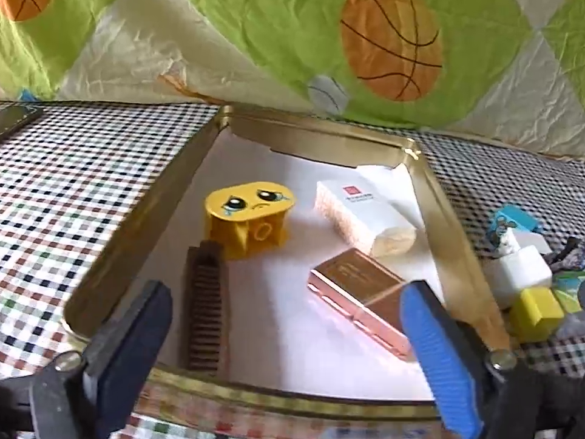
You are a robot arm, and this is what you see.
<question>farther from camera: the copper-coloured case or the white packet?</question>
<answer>The white packet lies farther out.</answer>
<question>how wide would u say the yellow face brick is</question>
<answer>Probably around 5.5cm.</answer>
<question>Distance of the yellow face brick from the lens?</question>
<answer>The yellow face brick sits about 22.7cm away.</answer>
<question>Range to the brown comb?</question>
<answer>Approximately 17.4cm.</answer>
